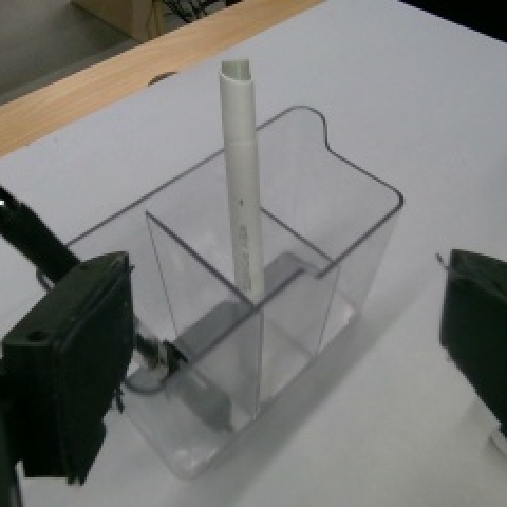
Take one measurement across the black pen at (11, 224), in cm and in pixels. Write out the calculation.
Actual size: about 1.1 cm
Endpoints: (1, 236), (29, 207)
Size in pixels = sqrt((29 - 1)^2 + (236 - 207)^2) = 40 px
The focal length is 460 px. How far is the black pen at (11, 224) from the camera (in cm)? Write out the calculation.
Distance = focal length * actual size / size in pixels = 460 * 1.1 / 40 = 12.7 cm
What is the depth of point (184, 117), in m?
0.363
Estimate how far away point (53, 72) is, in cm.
157.0
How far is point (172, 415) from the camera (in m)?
0.138
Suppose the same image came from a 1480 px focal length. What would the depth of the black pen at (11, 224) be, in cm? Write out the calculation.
Distance = focal length * actual size / size in pixels = 1480 * 1.1 / 40 = 40.7 cm
